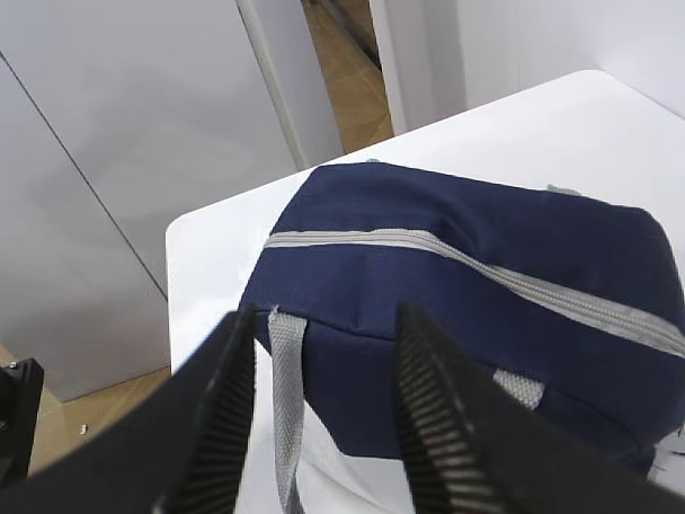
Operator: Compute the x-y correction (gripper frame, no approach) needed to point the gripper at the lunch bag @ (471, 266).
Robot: 0.075 m right / 0.057 m down
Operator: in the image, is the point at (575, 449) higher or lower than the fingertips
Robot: Lower
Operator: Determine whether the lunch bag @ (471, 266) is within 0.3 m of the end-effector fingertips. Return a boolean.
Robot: True
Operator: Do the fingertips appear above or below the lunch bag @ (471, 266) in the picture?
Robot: Below
